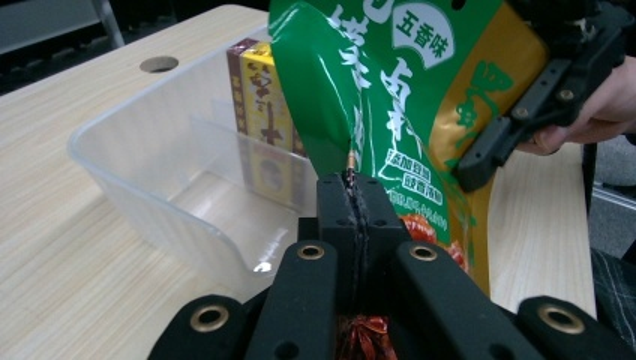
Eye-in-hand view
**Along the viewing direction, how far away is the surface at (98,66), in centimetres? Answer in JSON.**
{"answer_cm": 43.1}

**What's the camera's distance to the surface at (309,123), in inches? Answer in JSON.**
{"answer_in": 5.1}

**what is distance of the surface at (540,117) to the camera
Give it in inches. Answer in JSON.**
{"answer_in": 6.9}

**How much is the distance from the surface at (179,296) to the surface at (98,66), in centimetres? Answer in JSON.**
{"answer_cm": 37.1}

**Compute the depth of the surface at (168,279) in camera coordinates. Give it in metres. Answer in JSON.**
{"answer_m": 0.226}

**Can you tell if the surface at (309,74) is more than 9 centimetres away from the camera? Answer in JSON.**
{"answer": true}

